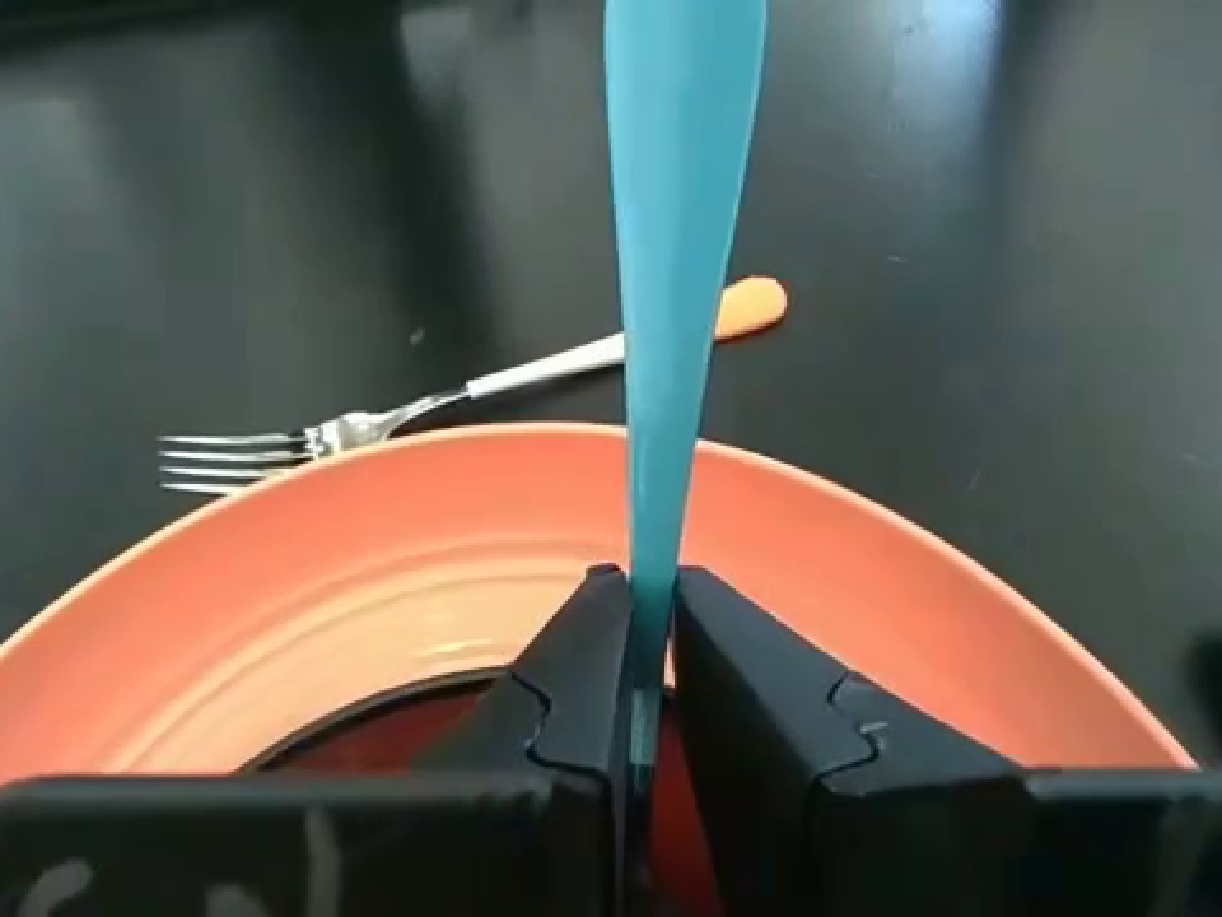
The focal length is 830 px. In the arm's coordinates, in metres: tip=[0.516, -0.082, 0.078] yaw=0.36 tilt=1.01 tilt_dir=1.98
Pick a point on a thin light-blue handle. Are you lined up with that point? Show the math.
Thin light-blue handle: pixel (673, 306)
Spot straight below the gripper: (655, 610)
Gap right in the image ≈ 0.003 m
Gap up in the image ≈ 0.008 m
Image right, in the arm's axes = (cos(yaw), sin(yaw)) = (cos(0.36), sin(0.36)) = (0.936, 0.352)
Image up, in the arm's axes = (-sin(yaw), cos(yaw)) = (-0.352, 0.936)
Move = gap right × image right + gap up × image up = 0.003 × (0.936, 0.352) + 0.008 × (-0.352, 0.936) = (0.000, 0.009) m
New position = tip + move = (0.516, -0.082) + (0.000, 0.009) = (0.516, -0.073) m
Length of the move = √(0.000² + 0.009²) = 0.009 m
Lined up (within 0.02 m)? 0.009 < 0.02, so yes
